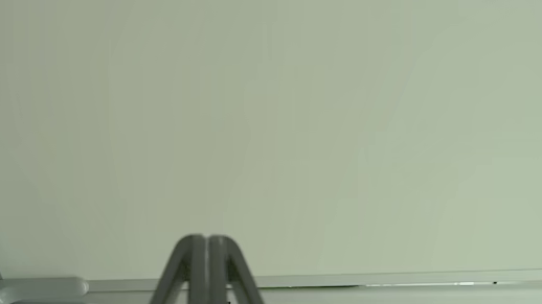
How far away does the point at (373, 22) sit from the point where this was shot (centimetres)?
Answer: 69.6 cm
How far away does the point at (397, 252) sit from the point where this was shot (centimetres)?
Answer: 87.9 cm
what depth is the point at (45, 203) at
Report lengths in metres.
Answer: 0.790 m
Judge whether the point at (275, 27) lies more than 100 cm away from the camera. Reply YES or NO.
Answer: NO
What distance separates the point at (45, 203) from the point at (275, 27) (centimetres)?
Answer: 44.7 cm
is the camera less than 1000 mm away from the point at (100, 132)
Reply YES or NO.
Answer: YES
